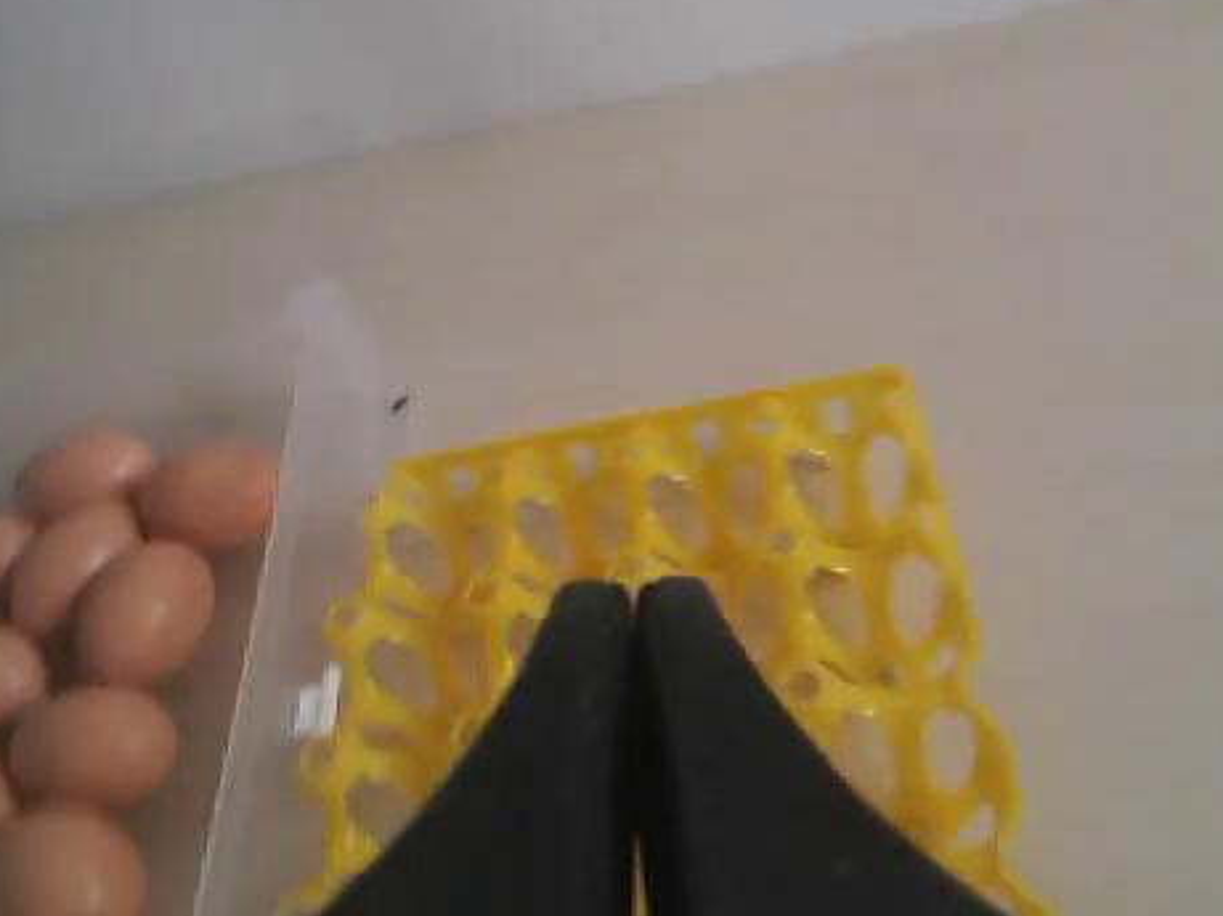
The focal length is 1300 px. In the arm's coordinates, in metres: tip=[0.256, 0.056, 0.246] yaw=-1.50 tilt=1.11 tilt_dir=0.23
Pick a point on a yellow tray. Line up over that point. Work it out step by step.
Yellow tray: pixel (858, 500)
Spot straight below the gripper: below the picture
Offset right in the picture ~ 0.006 m
Offset up in the picture ~ 0.180 m
Picture right, in the arm's axes = (cos(yaw), sin(yaw)) = (cos(-1.50), sin(-1.50)) = (0.071, -0.997)
Picture up, in the arm's axes = (-sin(yaw), cos(yaw)) = (0.997, 0.071)
Move = offset right * picture right + offset up * picture up = 0.006 * (0.071, -0.997) + 0.180 * (0.997, 0.071) = (0.180, 0.007) m
New position = tip + move = (0.256, 0.056) + (0.180, 0.007) = (0.436, 0.063) m
Distance to move = sqrt(0.180**2 + 0.007**2) = 0.180 m
Already lined up (within 0.02 m)? 0.180 >= 0.02, so no
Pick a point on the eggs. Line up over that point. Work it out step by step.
Eggs: pixel (88, 747)
Spot straight below the gripper: below the picture
Offset right in the picture ~ -0.241 m
Offset up in the picture ~ 0.120 m
Picture right, in the arm's axes = (cos(yaw), sin(yaw)) = (cos(-1.50), sin(-1.50)) = (0.071, -0.997)
Picture up, in the arm's axes = (-sin(yaw), cos(yaw)) = (0.997, 0.071)
Move = offset right * picture right + offset up * picture up = -0.241 * (0.071, -0.997) + 0.120 * (0.997, 0.071) = (0.103, 0.249) m
New position = tip + move = (0.256, 0.056) + (0.103, 0.249) = (0.359, 0.305) m
Distance to move = sqrt(0.103**2 + 0.249**2) = 0.269 m
Already lined up (within 0.02 m)? 0.269 >= 0.02, so no
